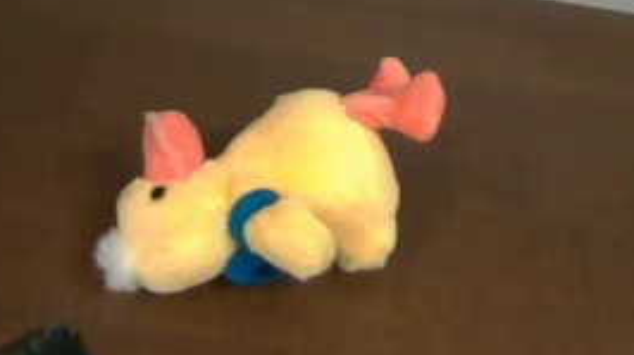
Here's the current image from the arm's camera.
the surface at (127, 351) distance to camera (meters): 0.312
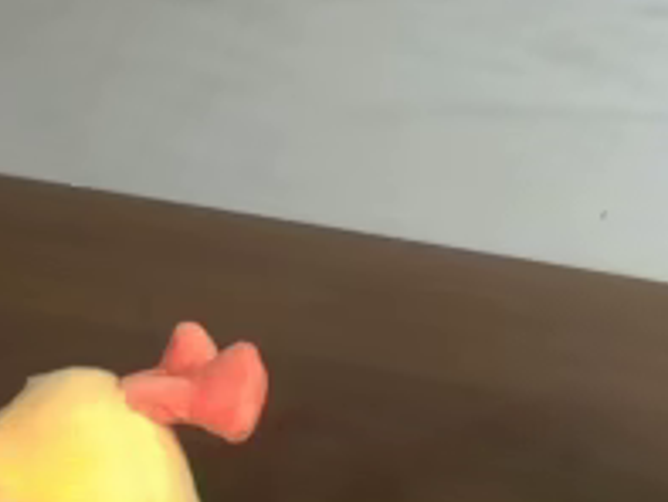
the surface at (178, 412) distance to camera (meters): 0.381
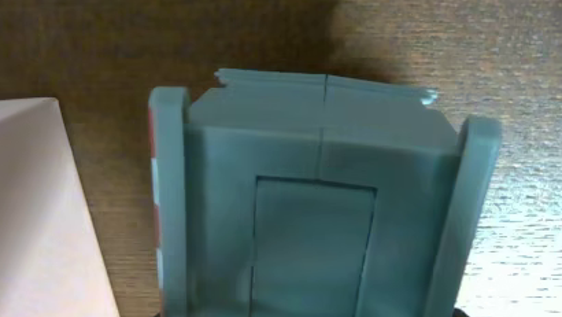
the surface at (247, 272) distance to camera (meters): 0.079
